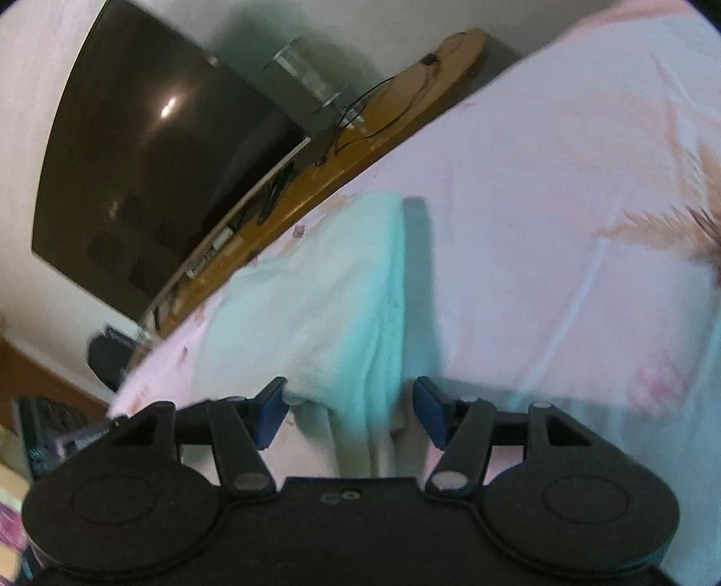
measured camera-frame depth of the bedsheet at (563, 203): 14.4 centimeters
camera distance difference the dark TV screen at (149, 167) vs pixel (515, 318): 62.6 centimeters
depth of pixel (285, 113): 67.3 centimeters
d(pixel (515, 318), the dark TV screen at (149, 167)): 97.6 centimeters
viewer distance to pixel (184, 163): 76.4 centimeters
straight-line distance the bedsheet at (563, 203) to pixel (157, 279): 128.5 centimeters
